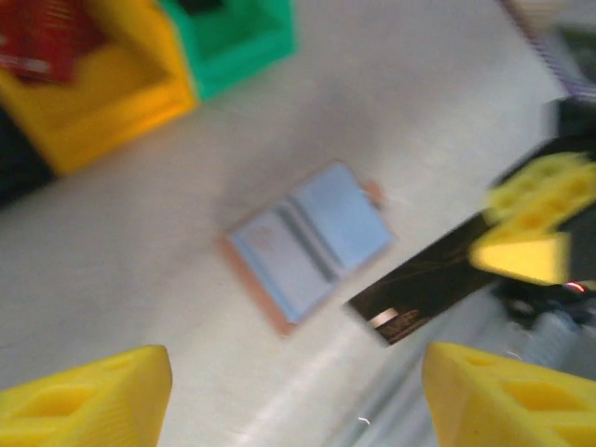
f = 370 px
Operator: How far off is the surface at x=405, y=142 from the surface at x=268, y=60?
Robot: about 18.4 centimetres
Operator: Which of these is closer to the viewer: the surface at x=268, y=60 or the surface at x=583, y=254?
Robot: the surface at x=583, y=254
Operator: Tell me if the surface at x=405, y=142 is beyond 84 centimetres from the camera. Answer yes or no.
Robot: no
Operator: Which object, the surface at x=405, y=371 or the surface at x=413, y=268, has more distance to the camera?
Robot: the surface at x=405, y=371
